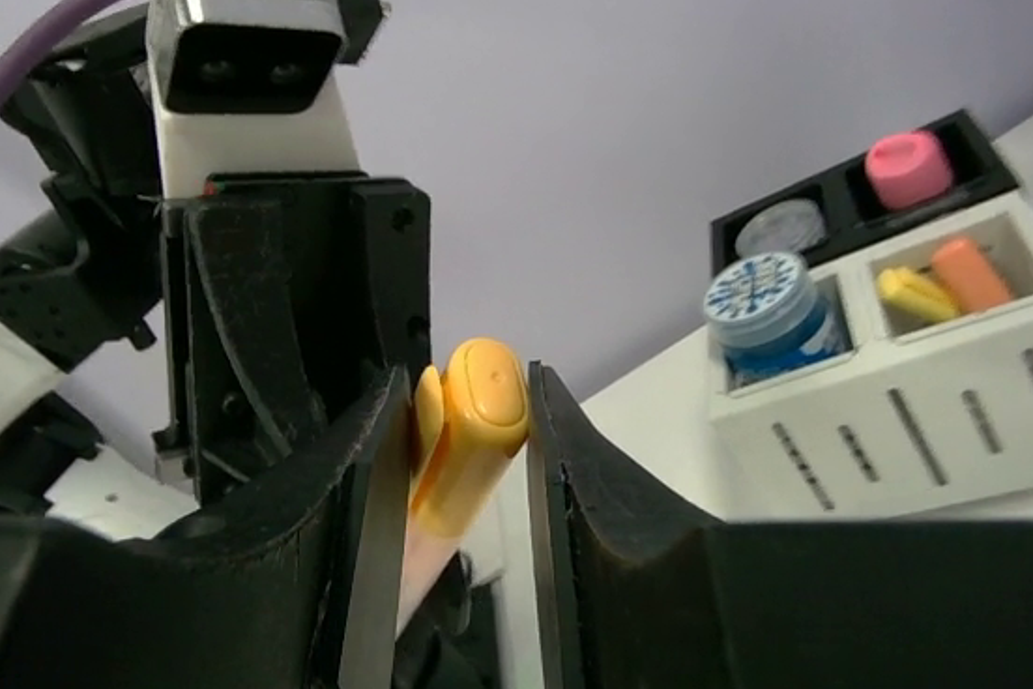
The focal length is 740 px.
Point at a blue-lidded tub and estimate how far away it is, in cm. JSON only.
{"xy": [770, 321], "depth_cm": 39.8}
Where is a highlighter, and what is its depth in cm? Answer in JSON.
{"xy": [470, 407], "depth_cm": 13.0}
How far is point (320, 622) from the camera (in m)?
0.071
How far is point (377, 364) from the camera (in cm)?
21.3
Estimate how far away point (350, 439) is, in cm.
10.4
